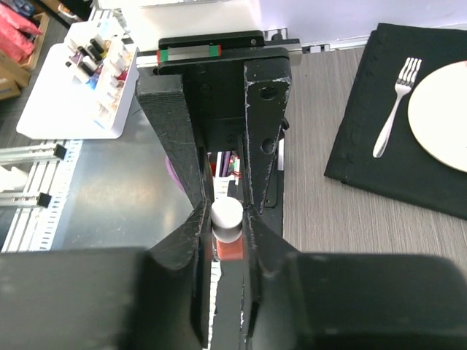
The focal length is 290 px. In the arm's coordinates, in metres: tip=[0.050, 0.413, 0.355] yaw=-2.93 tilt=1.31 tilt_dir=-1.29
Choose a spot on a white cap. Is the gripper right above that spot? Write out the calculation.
White cap: pixel (226, 209)
Where the gripper would land: (282, 274)
Error right in the image ~ 0.003 m
Error up in the image ~ -0.006 m, after correcting for the viewing angle (in raw pixels, the point is above the landing spot)
Image right, in the arm's axes = (cos(yaw), sin(yaw)) = (cos(-2.93), sin(-2.93)) = (-0.978, -0.210)
Image up, in the arm's axes = (-sin(yaw), cos(yaw)) = (0.210, -0.978)
Move = error right * image right + error up * image up = 0.003 * (-0.978, -0.210) + (-0.006) * (0.210, -0.978) = (-0.004, 0.005) m
Goal = tip + move = (0.050, 0.413) + (-0.004, 0.005) = (0.046, 0.418) m
Length of the move = sqrt((-0.004)**2 + 0.005**2) = 0.006 m
Lined up (within 0.02 m)? 0.006 < 0.02, so yes
